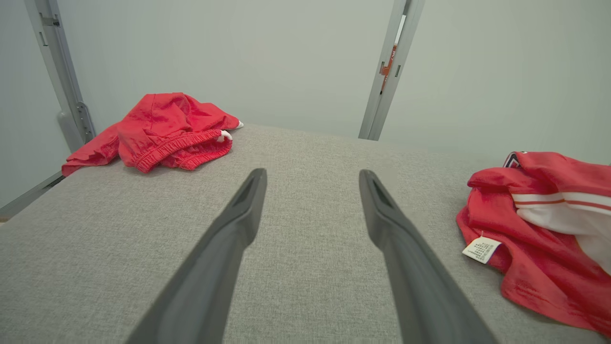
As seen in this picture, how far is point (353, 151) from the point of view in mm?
427

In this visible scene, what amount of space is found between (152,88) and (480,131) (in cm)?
113.5

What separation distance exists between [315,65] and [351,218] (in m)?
0.572

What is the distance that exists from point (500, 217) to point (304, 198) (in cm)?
22.4

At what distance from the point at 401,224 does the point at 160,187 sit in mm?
297

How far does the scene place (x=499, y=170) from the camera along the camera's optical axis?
0.934 feet

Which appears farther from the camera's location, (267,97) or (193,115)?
(267,97)

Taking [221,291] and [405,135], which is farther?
[405,135]

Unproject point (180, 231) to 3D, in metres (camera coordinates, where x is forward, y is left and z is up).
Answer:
(0.233, 0.127, -0.068)

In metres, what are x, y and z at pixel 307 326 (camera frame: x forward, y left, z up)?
(0.180, -0.002, -0.128)

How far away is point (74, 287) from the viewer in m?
0.176

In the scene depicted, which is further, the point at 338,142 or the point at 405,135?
the point at 405,135

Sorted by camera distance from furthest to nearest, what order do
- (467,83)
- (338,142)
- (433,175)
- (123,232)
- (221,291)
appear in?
(467,83)
(338,142)
(433,175)
(123,232)
(221,291)

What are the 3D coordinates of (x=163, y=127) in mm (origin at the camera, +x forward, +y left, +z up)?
(323, 200, 51)

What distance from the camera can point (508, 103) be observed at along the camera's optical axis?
0.751m

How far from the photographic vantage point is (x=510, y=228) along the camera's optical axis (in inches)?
9.52

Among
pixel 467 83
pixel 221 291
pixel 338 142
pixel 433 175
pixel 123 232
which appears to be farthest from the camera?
pixel 467 83

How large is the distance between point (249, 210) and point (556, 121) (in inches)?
45.28

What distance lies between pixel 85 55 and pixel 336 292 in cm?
100.4

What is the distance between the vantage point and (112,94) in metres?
0.771

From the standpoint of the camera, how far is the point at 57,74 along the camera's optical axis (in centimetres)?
64.5

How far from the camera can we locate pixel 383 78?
72.7 cm

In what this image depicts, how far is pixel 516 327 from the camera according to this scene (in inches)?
7.68
